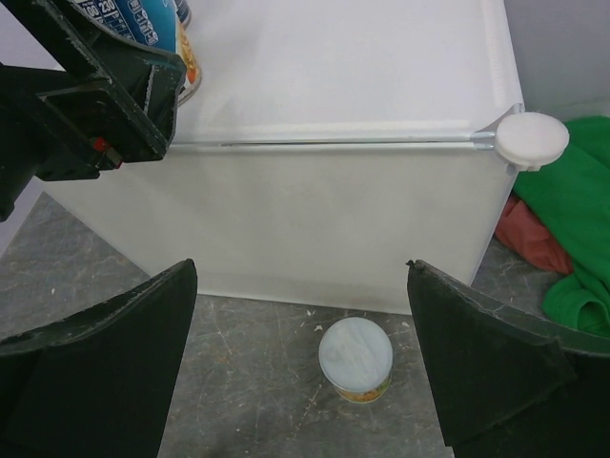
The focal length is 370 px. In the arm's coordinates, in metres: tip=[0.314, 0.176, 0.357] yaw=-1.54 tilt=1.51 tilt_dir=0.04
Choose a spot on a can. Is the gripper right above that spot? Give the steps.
Can: pixel (355, 353)
Where the gripper would land: (363, 414)
Error right in the picture ~ 0.002 m
Error up in the picture ~ 0.043 m
Picture right, in the arm's axes = (cos(yaw), sin(yaw)) = (cos(-1.54), sin(-1.54)) = (0.031, -1.000)
Picture up, in the arm's axes = (-sin(yaw), cos(yaw)) = (1.000, 0.031)
Move = error right * picture right + error up * picture up = 0.002 * (0.031, -1.000) + 0.043 * (1.000, 0.031) = (0.043, -0.001) m
Target = tip + move = (0.314, 0.176) + (0.043, -0.001) = (0.357, 0.175) m
Length of the move = sqrt(0.043**2 + (-0.001)**2) = 0.043 m
Lined up (within 0.02 m)? 0.043 >= 0.02, so no
